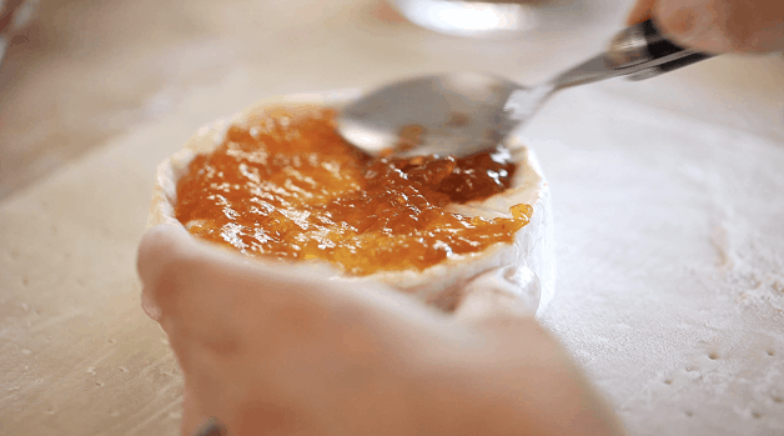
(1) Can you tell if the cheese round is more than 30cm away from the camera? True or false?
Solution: False.
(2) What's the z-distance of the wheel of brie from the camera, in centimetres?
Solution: ~22.6cm.
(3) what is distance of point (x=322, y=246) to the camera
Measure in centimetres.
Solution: ~21.0cm.
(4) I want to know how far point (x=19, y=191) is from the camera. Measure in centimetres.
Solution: ~29.0cm.
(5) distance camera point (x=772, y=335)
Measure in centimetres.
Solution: ~23.0cm.
